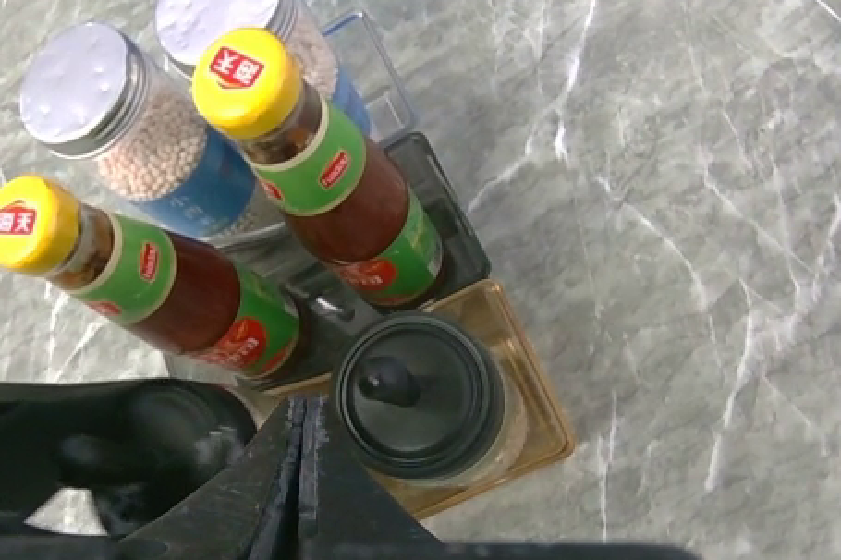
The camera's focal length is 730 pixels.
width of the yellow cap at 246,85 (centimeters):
3.1
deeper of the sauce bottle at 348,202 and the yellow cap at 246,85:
sauce bottle
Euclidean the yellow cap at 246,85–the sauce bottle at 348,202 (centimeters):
6.8
